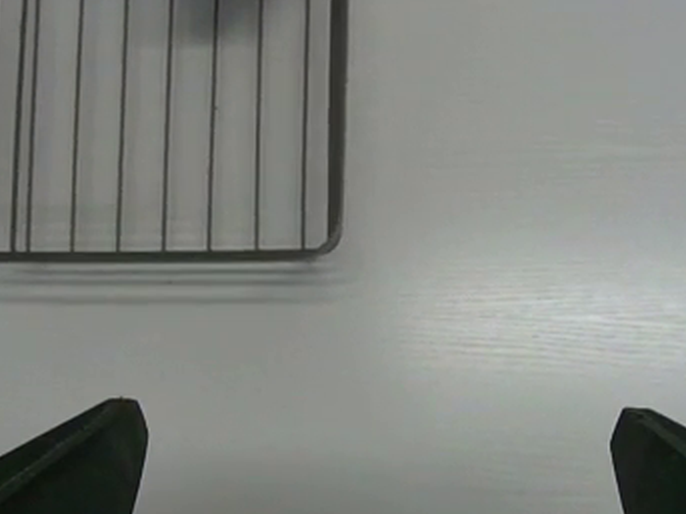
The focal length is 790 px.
- depth of the spot at pixel [683, 333]
Use m.
- Approx. 0.473 meters.
- The spot at pixel [581, 195] — depth (m)?
- Approx. 0.494 meters.
- Compute the depth of the spot at pixel [547, 485] in camera coordinates. Use m.
- Approx. 0.470 meters.
